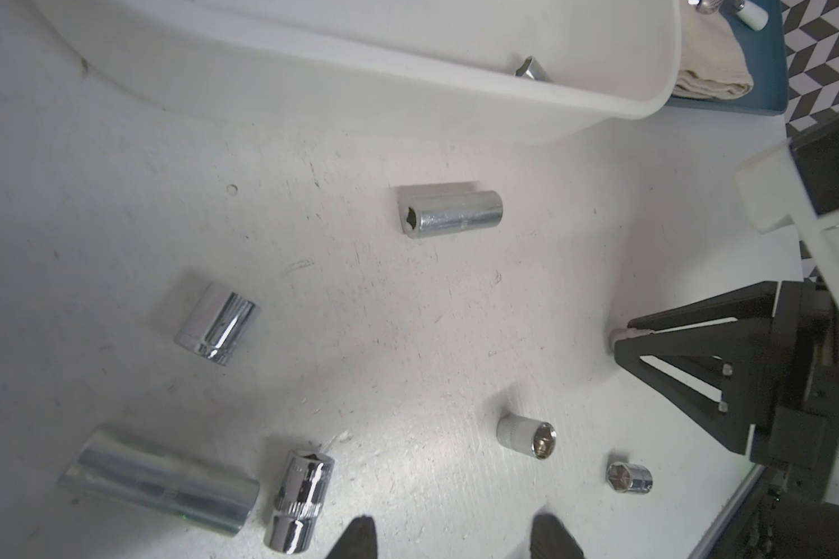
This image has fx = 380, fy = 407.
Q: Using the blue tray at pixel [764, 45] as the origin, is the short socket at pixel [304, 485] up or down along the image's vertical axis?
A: down
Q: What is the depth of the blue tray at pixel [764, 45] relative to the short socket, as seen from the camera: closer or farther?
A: farther
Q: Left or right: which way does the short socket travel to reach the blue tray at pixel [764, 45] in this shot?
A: right
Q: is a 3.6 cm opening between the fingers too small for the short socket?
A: no
